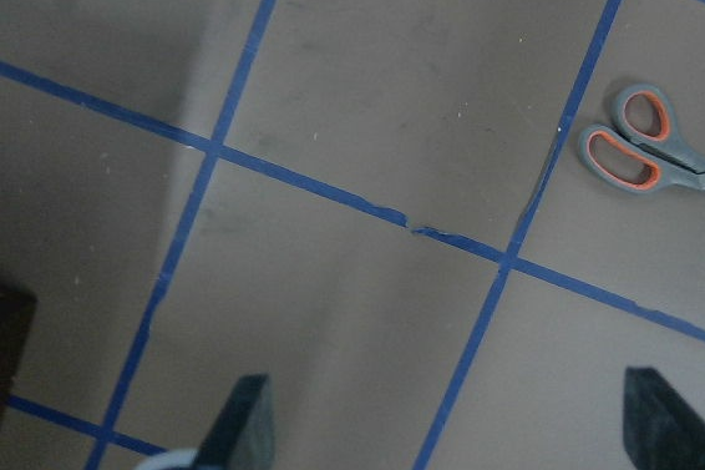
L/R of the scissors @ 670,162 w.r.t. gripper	right
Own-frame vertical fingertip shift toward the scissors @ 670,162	up
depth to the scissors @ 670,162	0.438 metres
